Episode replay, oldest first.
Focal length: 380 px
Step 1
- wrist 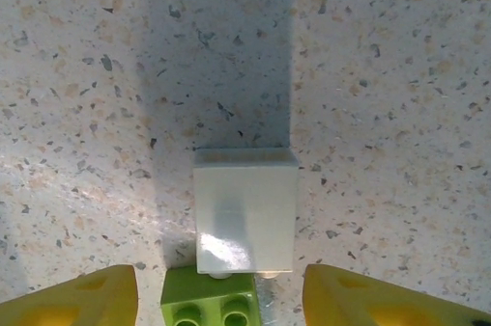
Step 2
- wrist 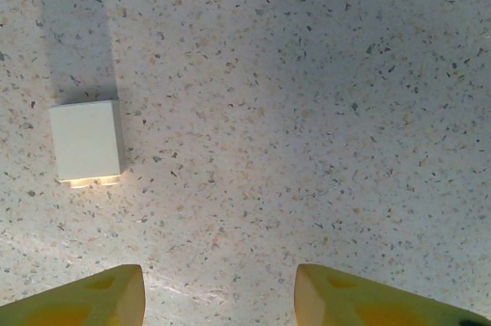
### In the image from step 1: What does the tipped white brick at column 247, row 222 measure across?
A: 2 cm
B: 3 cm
B

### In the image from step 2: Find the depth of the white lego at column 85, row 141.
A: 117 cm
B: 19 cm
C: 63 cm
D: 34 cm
B

